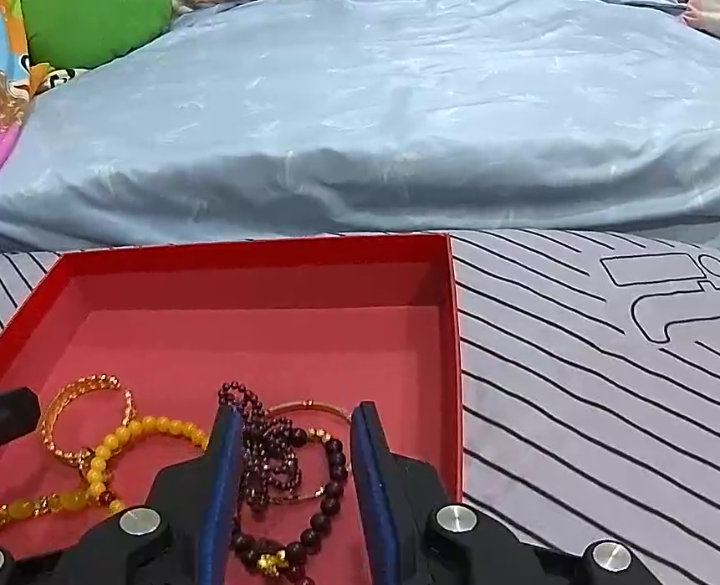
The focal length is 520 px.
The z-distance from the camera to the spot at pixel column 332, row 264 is 27.9 cm.
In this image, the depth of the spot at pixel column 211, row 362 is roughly 27.4 cm.
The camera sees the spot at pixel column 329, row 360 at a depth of 26.7 cm.
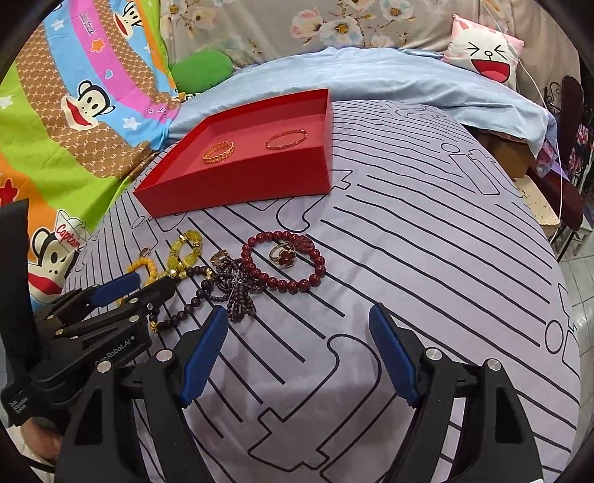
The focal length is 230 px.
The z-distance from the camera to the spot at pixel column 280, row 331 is 14.1 cm.
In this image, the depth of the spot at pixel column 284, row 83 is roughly 49.4 cm.
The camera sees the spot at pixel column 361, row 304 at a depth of 13.9 cm.
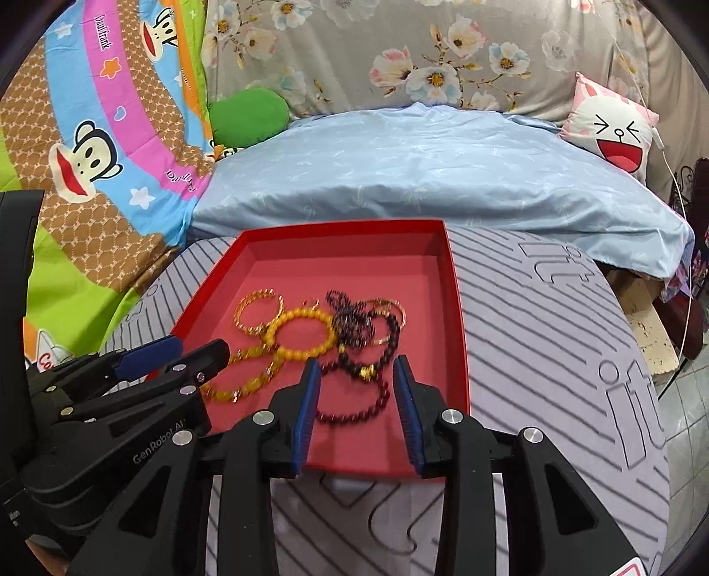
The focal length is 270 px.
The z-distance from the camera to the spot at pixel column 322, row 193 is 41.9 cm.
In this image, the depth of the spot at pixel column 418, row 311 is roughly 24.8 cm.
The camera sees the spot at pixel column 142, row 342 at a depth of 26.9 cm.
